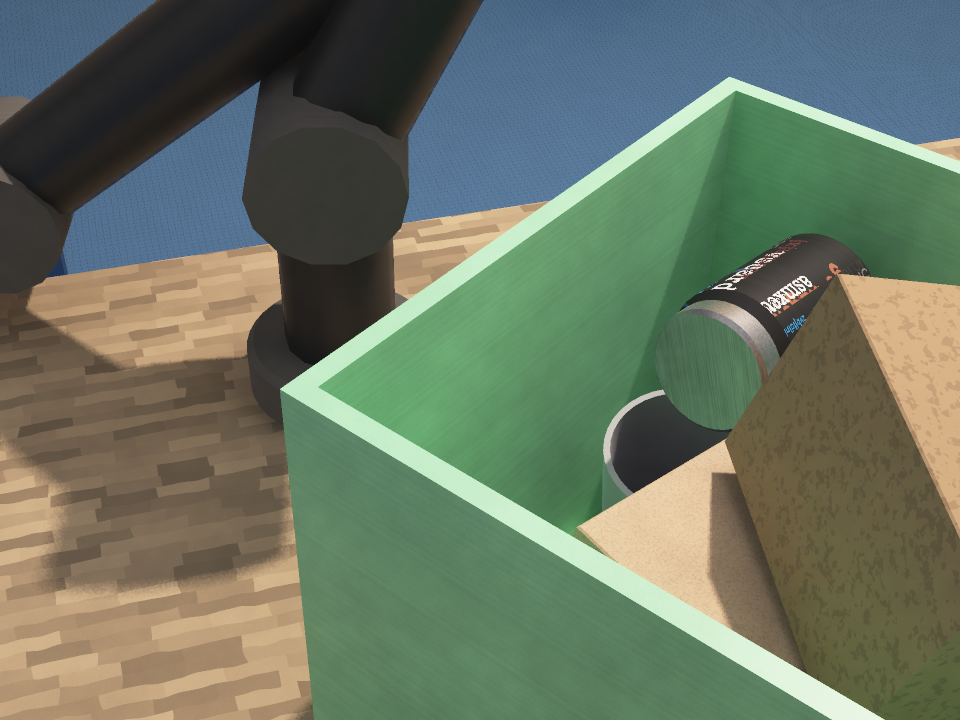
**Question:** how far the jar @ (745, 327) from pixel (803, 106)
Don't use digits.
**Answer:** fourteen centimetres

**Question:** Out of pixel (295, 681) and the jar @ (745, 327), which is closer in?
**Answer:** the jar @ (745, 327)

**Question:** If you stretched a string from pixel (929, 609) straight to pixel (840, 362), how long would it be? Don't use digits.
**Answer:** nine centimetres

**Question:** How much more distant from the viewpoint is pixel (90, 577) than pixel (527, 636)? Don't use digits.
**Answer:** twenty-five centimetres

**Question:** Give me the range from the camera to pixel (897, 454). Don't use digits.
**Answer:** forty-five centimetres

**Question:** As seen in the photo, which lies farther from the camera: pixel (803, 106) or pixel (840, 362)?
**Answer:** pixel (803, 106)

